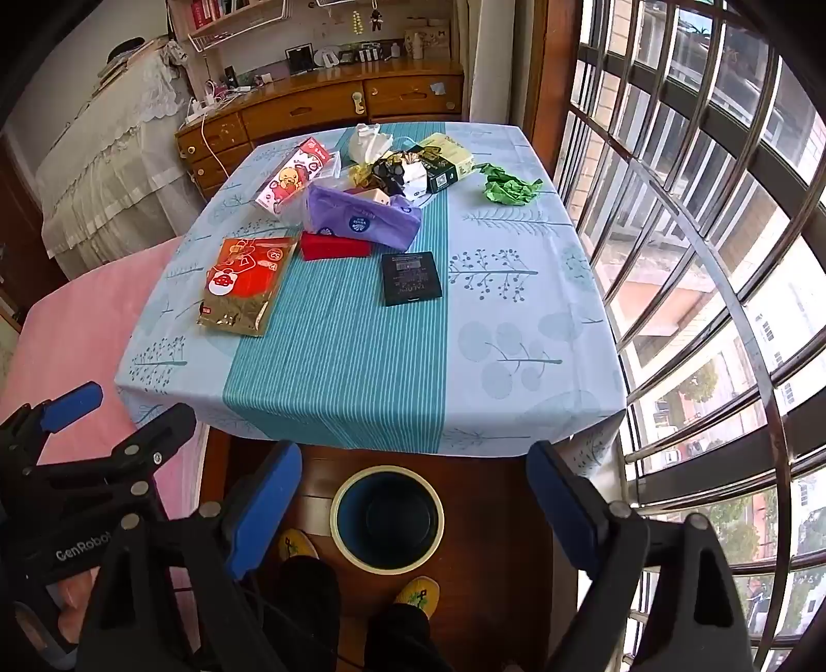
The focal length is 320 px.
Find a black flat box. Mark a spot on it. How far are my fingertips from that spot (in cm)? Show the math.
Where the fingertips would meet: pixel (417, 443), depth ≈ 12.9 cm
Black flat box: pixel (412, 278), depth ≈ 30.1 cm
Forward = object depth - fingertip depth = 30.1 - 12.9 = 17.2 cm
Right of the fingertips ≈ -0.4 cm
Down from the fingertips ≈ -11.2 cm
Distance = √(forward² + right² + down²) = √(17.2² + (-0.4)² + (-11.2)²) = 20.5 cm
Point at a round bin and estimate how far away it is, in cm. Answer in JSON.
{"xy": [387, 517], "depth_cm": 76.7}
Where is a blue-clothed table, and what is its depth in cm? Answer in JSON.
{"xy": [517, 362], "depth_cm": 26.1}
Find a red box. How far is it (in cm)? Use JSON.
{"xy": [336, 244], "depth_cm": 31.8}
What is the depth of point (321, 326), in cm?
28.7
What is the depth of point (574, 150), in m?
0.620
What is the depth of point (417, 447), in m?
0.286
